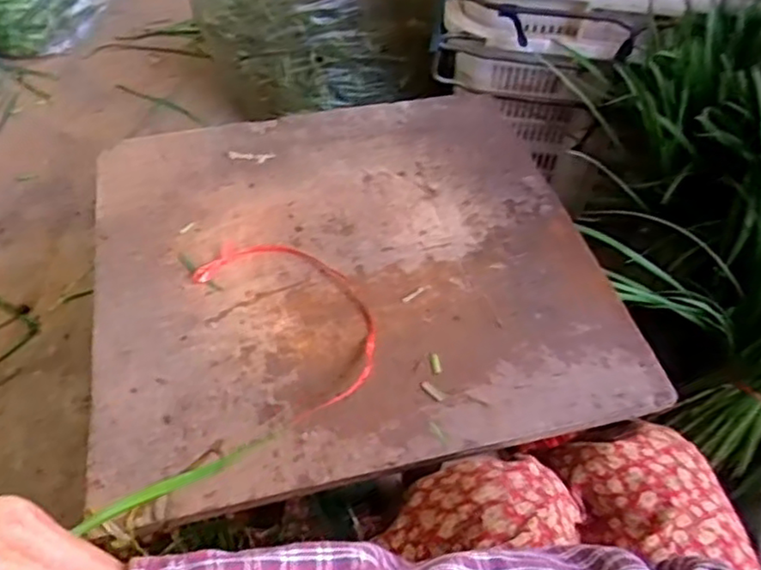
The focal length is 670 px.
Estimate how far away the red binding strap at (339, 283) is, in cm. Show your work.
Edges: (226, 244), (339, 401)
True size ≈ 16.1 cm
Size in pixels = √((339 − 226)² + (401 − 244)²) = 193 px
Depth = focal length × true size / size in pixels = 670 × 16.1 / 193 = 55.9 cm
